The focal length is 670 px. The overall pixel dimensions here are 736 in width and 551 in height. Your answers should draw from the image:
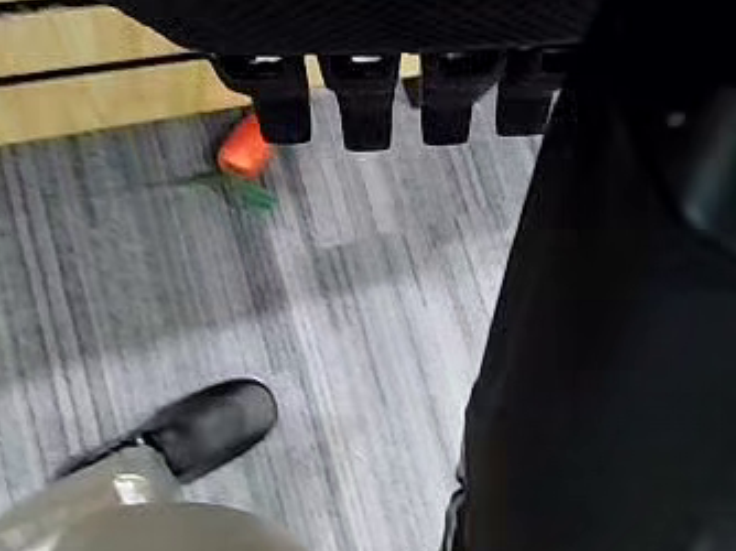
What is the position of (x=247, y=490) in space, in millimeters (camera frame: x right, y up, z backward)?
(-111, -200, -654)

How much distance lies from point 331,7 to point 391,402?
0.650m

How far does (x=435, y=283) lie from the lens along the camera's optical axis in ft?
2.375

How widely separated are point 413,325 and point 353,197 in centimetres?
15.1

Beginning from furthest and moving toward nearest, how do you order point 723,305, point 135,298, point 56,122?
point 135,298 → point 56,122 → point 723,305

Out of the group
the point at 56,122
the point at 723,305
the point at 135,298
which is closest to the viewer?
the point at 723,305

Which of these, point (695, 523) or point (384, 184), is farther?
point (384, 184)

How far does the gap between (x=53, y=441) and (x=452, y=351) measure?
0.388 metres

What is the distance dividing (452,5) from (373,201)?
0.663m

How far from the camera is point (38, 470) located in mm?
626

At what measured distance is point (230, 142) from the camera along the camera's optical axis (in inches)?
26.45

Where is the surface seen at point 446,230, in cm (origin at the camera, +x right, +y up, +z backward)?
(8.8, 5.1, -73.6)

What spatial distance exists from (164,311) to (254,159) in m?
0.172

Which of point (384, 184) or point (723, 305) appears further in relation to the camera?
point (384, 184)

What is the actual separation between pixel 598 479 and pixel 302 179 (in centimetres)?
66.7

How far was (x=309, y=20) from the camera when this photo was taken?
0.067 metres

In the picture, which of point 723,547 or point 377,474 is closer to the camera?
point 723,547

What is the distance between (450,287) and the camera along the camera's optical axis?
0.726m

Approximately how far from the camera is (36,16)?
0.374 m

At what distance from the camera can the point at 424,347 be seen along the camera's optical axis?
71.1 cm

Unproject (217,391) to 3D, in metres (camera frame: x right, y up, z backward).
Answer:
(-0.143, -0.109, -0.657)

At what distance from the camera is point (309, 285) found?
0.695 meters

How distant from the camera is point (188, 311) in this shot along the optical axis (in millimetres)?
667
